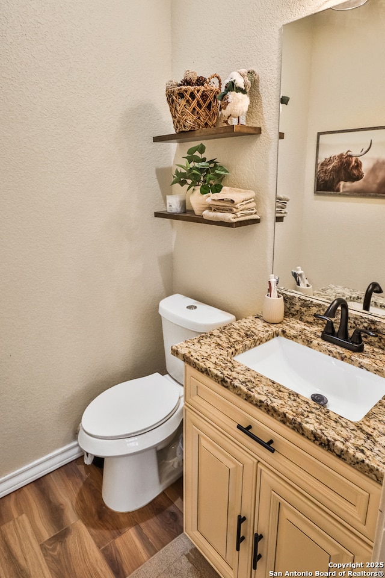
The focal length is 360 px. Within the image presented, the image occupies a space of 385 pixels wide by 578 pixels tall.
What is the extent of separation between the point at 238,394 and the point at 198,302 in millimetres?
888

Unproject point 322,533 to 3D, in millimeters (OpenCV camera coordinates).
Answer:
(326, 611, 911)

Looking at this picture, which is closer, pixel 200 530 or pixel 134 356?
pixel 200 530

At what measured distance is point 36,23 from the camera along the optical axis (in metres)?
1.41

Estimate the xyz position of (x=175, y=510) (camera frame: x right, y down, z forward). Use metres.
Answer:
(-0.08, 1.02, 1.68)

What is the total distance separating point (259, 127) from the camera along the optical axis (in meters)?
1.45

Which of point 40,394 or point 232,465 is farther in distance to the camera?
point 40,394

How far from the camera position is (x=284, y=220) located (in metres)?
1.48

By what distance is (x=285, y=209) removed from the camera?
4.82 ft

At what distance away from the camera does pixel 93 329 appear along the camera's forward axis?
186cm

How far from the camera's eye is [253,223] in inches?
60.1

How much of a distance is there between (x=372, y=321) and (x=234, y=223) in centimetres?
62

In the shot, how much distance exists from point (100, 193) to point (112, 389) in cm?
94

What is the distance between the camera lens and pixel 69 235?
168 cm

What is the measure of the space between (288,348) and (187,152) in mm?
956

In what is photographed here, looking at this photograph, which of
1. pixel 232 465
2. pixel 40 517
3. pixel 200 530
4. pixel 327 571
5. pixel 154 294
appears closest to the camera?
pixel 327 571

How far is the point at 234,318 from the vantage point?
1702 mm

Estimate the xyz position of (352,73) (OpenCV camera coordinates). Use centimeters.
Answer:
(53, -71, 119)

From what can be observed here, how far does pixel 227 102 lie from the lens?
142cm

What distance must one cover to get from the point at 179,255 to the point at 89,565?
146 cm

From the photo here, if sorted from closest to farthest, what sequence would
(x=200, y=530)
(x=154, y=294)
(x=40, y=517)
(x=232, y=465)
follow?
(x=232, y=465)
(x=200, y=530)
(x=40, y=517)
(x=154, y=294)

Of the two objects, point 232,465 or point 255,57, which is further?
point 255,57

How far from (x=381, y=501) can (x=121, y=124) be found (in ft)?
5.64
